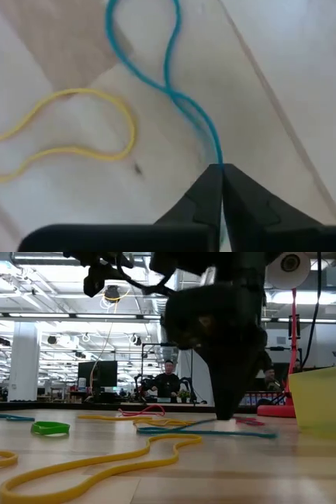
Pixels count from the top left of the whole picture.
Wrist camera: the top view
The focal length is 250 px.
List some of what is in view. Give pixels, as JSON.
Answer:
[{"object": "blue band", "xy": [171, 90]}, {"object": "yellow band", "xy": [65, 151]}]

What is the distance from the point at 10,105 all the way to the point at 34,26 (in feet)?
0.147

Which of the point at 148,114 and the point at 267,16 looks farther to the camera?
the point at 148,114

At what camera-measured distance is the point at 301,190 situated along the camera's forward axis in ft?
0.387

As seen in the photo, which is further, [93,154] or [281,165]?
[93,154]

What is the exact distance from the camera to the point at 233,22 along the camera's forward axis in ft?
0.353

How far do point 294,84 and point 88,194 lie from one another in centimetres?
12.3

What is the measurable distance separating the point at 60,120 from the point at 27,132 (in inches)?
0.86

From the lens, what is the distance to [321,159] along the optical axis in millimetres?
112

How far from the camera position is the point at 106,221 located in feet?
0.491

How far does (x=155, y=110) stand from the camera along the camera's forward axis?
0.413 feet

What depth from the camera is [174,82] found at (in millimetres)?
120

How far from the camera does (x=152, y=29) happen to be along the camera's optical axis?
0.382ft

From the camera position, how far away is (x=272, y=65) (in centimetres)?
10.8

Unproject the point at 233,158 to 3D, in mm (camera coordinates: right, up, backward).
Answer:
(33, -16, -122)

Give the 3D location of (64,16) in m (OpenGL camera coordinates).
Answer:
(-0.048, 0.052, -0.125)

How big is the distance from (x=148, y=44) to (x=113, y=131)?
1.87 inches

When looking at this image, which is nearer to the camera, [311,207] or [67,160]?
[311,207]
